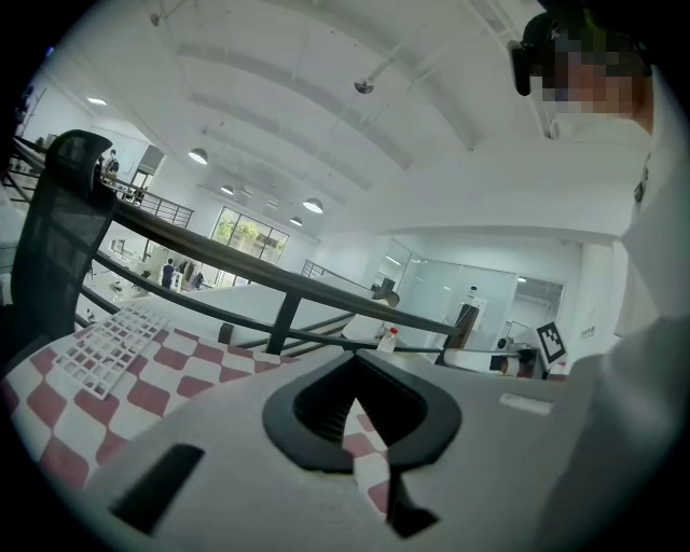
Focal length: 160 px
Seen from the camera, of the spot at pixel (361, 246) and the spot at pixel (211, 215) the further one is the spot at pixel (211, 215).
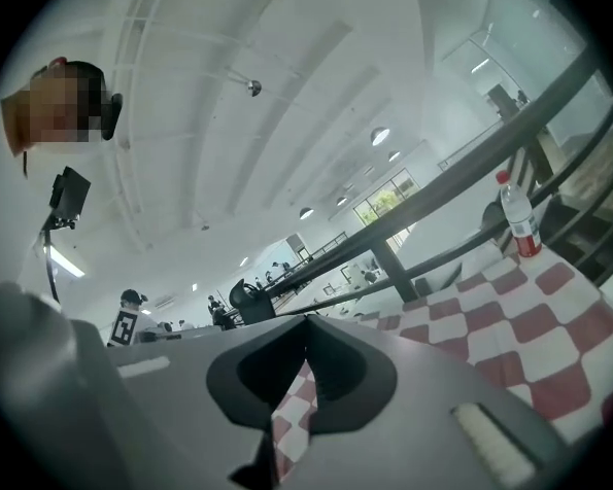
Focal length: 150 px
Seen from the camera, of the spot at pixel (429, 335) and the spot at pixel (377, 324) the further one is the spot at pixel (377, 324).
